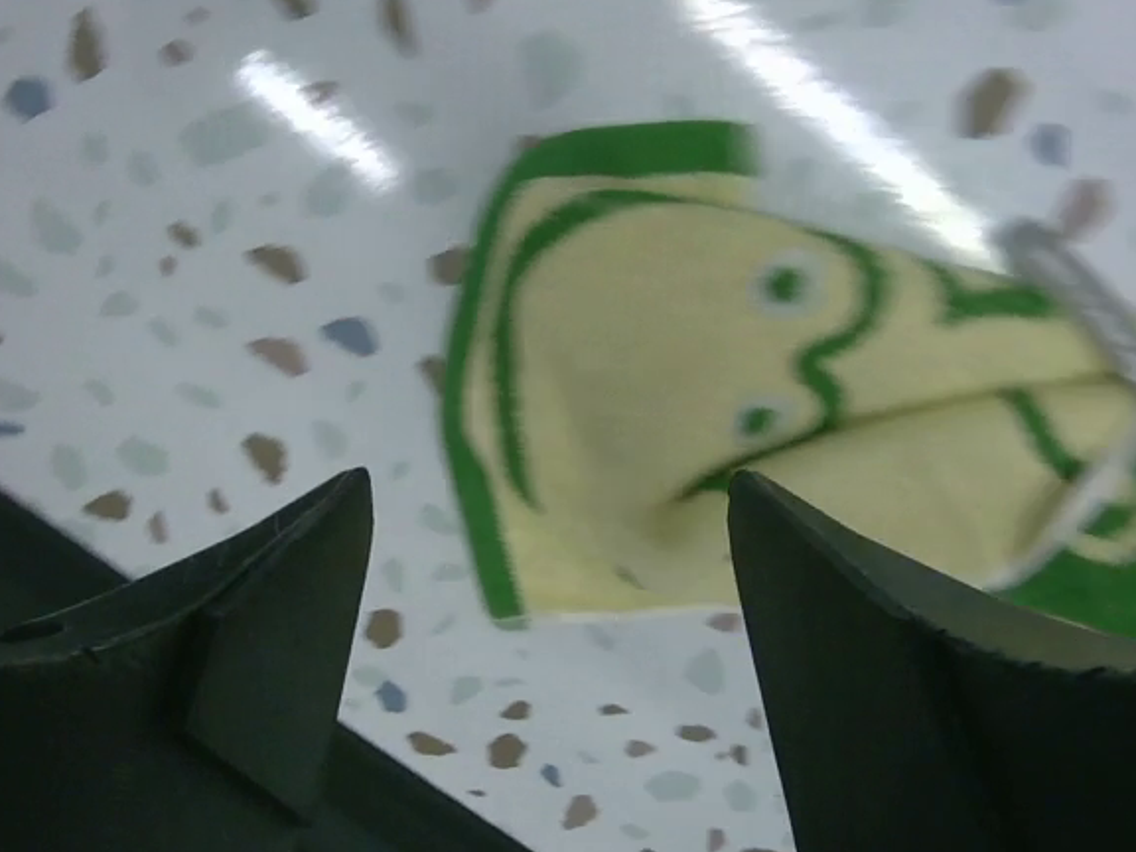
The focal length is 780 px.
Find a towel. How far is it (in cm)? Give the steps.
Location: (661, 336)
Edges: (449, 368), (1121, 386)
Span in the image = sqrt((1121 - 449)^2 + (386 - 368)^2) = 672 px
Real span: about 19.2 cm
Distance = focal length * real span / span in the image = 780 * 19.2 / 672 = 22.3 cm
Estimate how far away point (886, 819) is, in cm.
8.0
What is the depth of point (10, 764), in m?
0.05
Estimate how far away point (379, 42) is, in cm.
21.9
